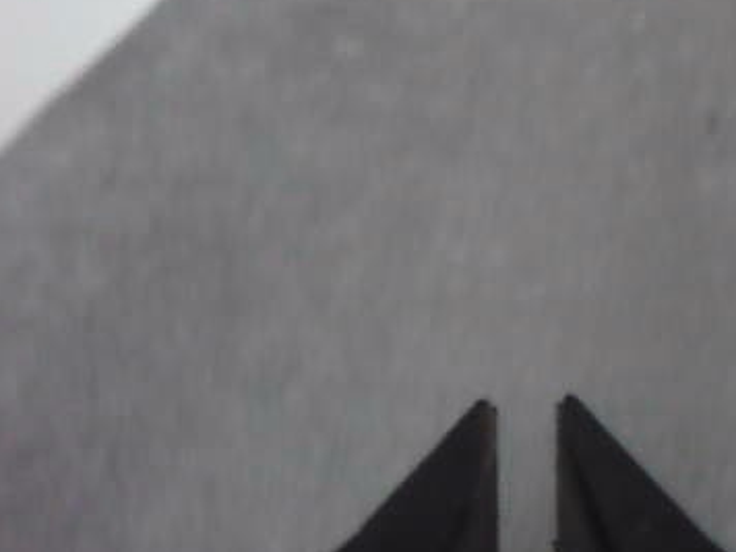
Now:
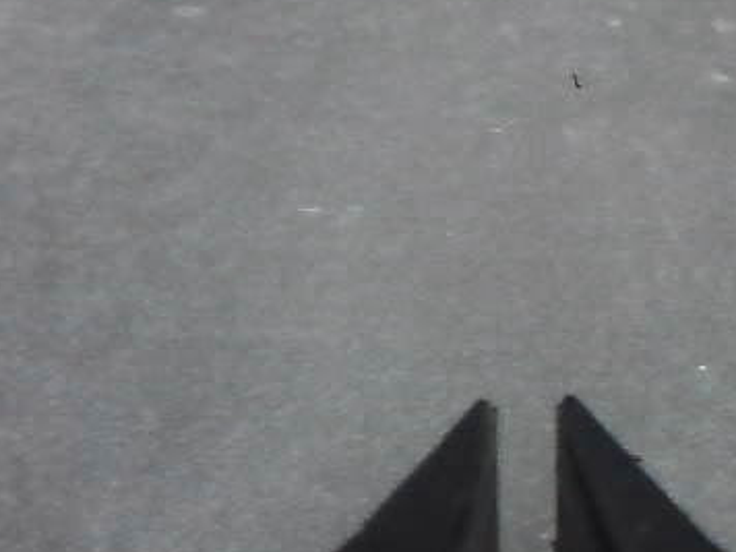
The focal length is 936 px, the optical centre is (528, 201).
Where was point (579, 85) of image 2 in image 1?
[715, 127]
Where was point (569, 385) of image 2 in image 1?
[699, 445]
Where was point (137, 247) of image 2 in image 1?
[303, 282]
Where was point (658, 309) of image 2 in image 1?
out of view
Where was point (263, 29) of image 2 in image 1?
[413, 66]
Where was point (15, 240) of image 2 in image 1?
[198, 272]
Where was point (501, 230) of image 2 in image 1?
[636, 278]
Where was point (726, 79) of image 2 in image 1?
out of view
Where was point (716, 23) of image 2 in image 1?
out of view
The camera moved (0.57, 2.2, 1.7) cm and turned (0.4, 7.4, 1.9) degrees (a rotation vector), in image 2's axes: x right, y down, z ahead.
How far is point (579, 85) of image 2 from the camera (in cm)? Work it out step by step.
Same point in image 1: (715, 127)
Lens distortion: small
With the camera's turn undone = (715, 127) rotated by (-0.4, -7.4, -1.9) degrees = (589, 131)
Shift in y = 131 − 85 = 46 px
Pixels from centre = 131 − 201 = -70 px
Depth = (focal length × move down − pixels from centre × move ahead) ÷ shift = (936 × 2.2 − (-70) × 1.7) ÷ 46 = (2059.2 − (-119)) ÷ 46 = 2178.2 ÷ 46 = 47.4 cm
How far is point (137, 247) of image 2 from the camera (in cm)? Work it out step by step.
Same point in image 1: (303, 282)
Lens distortion: small
With the camera's turn undone = (303, 282) rotated by (-0.4, -7.4, -1.9) degrees = (173, 302)
Shift in y = 302 − 247 = 55 px
Pixels from centre = 302 − 201 = 101 px
Depth = (focal length × move down − pixels from centre × move ahead) ÷ shift = (936 × 2.2 − 101 × 1.7) ÷ 55 = (2059.2 − 171.7) ÷ 55 = 1887.5 ÷ 55 = 34.3 cm
